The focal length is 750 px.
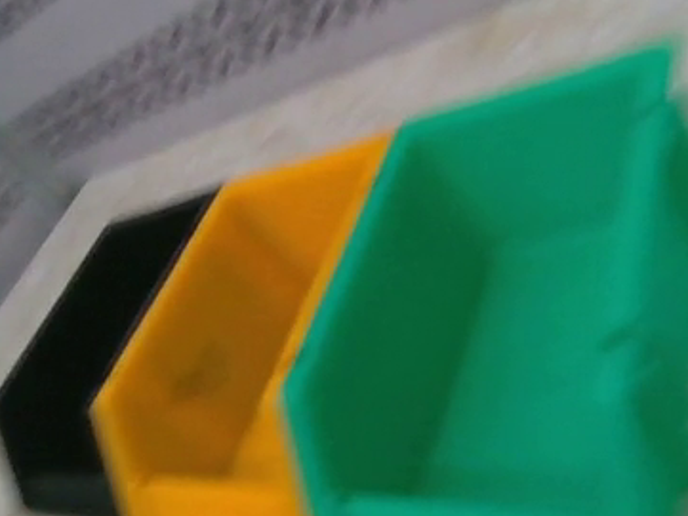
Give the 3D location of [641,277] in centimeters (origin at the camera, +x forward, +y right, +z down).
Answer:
(19.9, 8.0, 0.5)

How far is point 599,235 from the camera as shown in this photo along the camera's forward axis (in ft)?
1.04

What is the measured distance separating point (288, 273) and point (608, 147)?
7.74 inches

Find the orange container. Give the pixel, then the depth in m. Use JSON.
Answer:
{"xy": [220, 366], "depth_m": 0.379}

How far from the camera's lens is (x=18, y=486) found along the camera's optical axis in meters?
0.42

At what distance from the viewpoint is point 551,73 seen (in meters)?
0.43

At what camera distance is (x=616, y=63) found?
26.3 cm

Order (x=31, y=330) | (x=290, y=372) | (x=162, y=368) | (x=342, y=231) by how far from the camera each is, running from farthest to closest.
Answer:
(x=31, y=330) > (x=162, y=368) > (x=342, y=231) > (x=290, y=372)

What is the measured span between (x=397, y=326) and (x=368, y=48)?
356 mm

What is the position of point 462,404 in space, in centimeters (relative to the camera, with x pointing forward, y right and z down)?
(30.8, 4.9, 6.1)

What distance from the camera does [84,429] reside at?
44.9cm

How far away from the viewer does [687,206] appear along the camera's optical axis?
0.823ft

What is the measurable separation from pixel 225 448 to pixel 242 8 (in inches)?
14.81

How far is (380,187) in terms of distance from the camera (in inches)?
12.11

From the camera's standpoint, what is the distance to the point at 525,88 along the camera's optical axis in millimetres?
288

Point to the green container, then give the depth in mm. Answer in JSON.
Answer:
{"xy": [525, 385], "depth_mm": 295}

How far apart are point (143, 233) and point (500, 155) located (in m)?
0.25

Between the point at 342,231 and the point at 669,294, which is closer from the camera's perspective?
the point at 669,294

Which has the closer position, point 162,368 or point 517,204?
point 517,204
